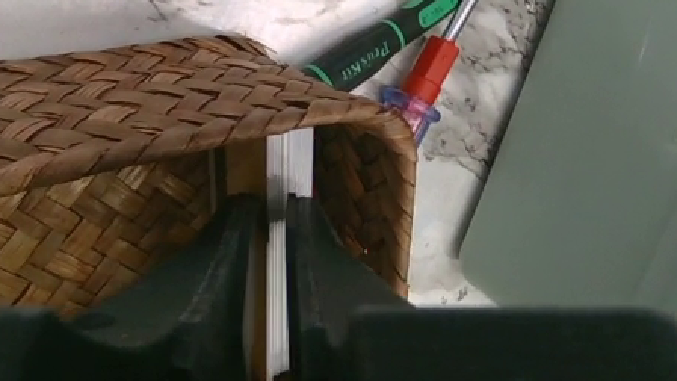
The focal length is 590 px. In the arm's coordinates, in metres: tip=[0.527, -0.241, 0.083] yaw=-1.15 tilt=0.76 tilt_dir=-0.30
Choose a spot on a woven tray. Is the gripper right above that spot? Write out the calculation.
Woven tray: at (34, 180)
Where the gripper would land: (273, 209)
Offset right in the picture ≈ -0.053 m
Offset up in the picture ≈ 0.023 m
Picture right, in the arm's axes = (cos(yaw), sin(yaw)) = (cos(-1.15), sin(-1.15)) = (0.408, -0.913)
Picture up, in the arm's axes = (-sin(yaw), cos(yaw)) = (0.913, 0.408)
Move = offset right · picture right + offset up · picture up = -0.053 · (0.408, -0.913) + 0.023 · (0.913, 0.408) = (-0.001, 0.058) m
New position = tip + move = (0.527, -0.241) + (-0.001, 0.058) = (0.526, -0.183) m
Length of the move = √((-0.001)² + 0.058²) = 0.058 m
Lined up (within 0.02 m)? 0.058 ≥ 0.02, so no
